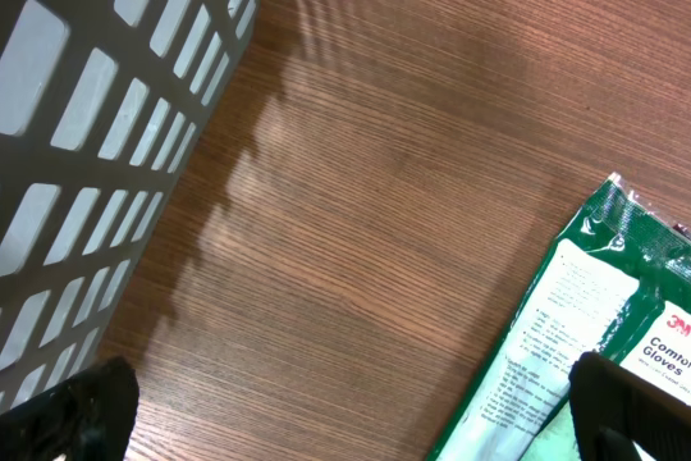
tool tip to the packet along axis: 13.3 centimetres
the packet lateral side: right
